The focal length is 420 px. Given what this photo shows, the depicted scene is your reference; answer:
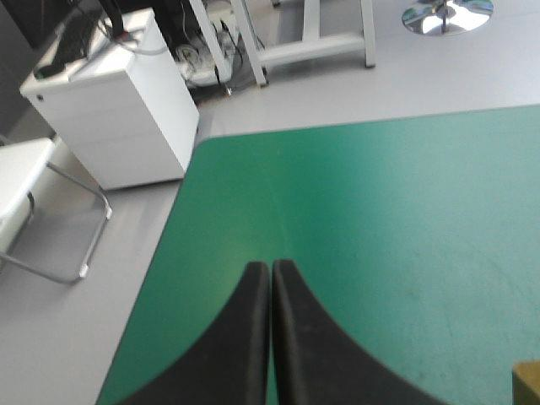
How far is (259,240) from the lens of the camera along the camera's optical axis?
455mm

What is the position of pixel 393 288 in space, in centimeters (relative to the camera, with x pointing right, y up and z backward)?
(11.9, -10.0, -39.4)

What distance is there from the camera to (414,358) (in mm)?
353

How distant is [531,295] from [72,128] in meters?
1.53

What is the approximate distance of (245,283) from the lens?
100 mm

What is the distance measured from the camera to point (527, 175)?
45.1cm

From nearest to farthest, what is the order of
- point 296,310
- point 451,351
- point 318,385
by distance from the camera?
point 318,385 → point 296,310 → point 451,351

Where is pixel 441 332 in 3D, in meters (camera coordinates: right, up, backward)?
(0.151, -0.130, -0.363)

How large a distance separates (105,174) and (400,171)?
4.855ft

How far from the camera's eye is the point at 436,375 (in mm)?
343

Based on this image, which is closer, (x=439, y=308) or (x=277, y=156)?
(x=439, y=308)

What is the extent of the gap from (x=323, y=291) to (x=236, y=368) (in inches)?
13.79

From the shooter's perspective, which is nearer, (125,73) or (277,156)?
(277,156)

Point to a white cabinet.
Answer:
(119, 101)

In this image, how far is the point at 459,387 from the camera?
1.102ft

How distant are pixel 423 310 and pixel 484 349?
5.4 cm

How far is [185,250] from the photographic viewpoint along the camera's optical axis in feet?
1.52

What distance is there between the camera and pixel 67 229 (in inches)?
67.74
